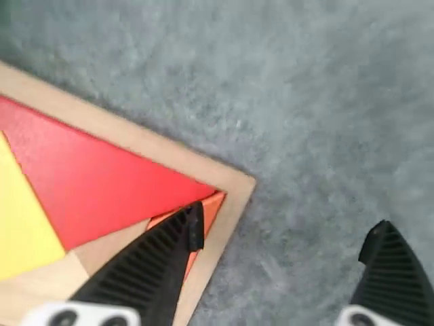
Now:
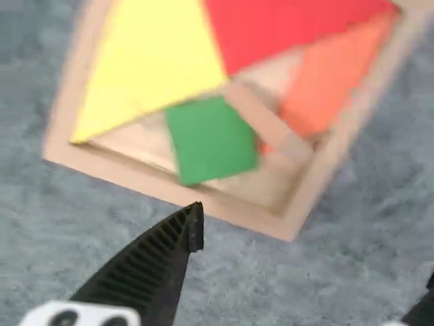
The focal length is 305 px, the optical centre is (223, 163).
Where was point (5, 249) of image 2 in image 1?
out of view
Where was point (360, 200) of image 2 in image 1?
[301, 302]
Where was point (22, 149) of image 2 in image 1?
out of view
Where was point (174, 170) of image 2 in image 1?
hidden
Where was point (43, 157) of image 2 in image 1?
out of view
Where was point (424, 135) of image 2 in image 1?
[348, 234]
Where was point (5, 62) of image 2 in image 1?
out of view
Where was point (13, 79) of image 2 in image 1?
out of view
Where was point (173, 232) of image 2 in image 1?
on the gripper
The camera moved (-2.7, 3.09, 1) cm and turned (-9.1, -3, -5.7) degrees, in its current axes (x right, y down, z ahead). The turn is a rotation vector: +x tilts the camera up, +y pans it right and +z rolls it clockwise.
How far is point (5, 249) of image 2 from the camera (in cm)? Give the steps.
Same point in image 1: out of view, so can't triangulate
Depth: about 15.4 cm
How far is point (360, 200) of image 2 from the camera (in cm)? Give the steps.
Same point in image 1: (301, 302)
Lens distortion: small
Without the rotation = (301, 302) rotated by (9.1, 3, 5.7) degrees = (302, 256)
Parallax in x = 302 - 360 = -58 px
Pixels from centre = 302 - 223 = 79 px
Depth = (focal length * move right - pixels from centre * move ahead) / parallax = (305 * (-2.7) - 79 * 1) / (-58) = (-823.5 - 79) / (-58) = -902.5 / (-58) = 15.6 cm
